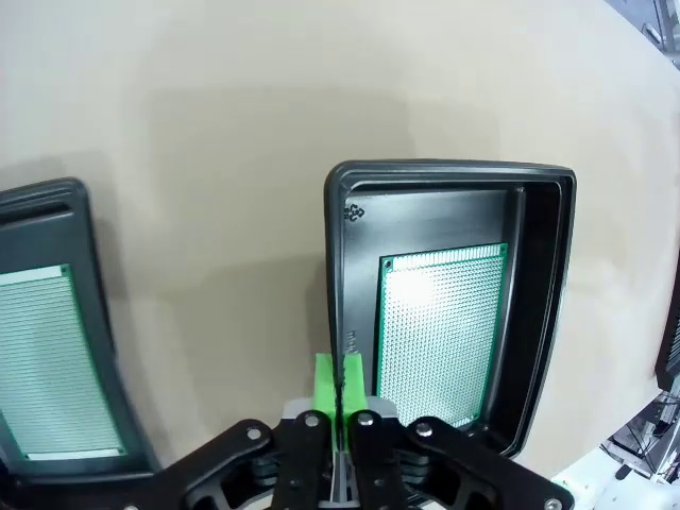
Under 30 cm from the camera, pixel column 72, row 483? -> Yes.
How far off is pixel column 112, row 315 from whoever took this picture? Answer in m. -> Estimated at 0.176 m.
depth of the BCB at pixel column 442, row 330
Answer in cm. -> Maybe 17.6 cm.
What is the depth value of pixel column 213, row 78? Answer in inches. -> Its depth is about 6.9 in.
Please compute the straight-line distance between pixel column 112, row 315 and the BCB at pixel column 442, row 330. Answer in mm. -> The distance is about 169 mm.
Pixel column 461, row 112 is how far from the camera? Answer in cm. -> Depth: 23.4 cm.
